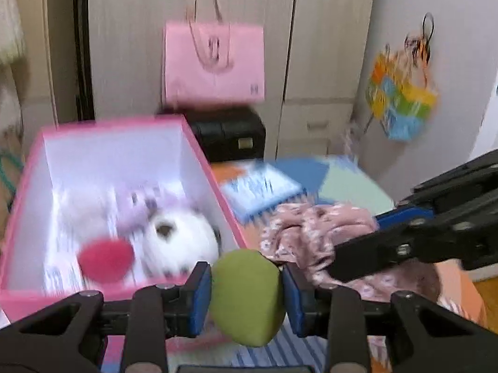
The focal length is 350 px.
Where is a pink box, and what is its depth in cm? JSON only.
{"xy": [126, 154], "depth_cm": 46.7}
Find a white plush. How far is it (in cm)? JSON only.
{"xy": [178, 239], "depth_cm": 31.2}
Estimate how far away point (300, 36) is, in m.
1.175
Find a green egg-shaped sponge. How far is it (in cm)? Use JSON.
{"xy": [245, 306], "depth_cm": 14.8}
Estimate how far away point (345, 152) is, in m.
1.407
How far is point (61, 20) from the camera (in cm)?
106.1
